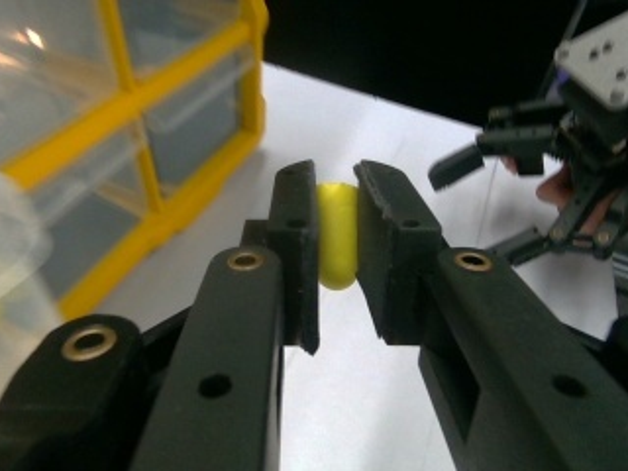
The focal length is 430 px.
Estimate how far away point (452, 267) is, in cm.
7.5
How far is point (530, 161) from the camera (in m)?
0.311
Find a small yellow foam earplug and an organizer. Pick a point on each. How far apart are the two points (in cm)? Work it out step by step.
Small yellow foam earplug: at (336, 193), depth ~ 9.9 cm
Organizer: at (97, 93), depth ~ 22.0 cm
Offset in the image plane ~ 13.2 cm
Depth offset = 22.0 - 9.9 = 12.1 cm
Straight-line distance = sqrt(offset in the image plane**2 + depth offset**2) = sqrt(13.2**2 + 12.1**2) = 17.9 cm
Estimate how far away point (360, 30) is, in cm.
113.3
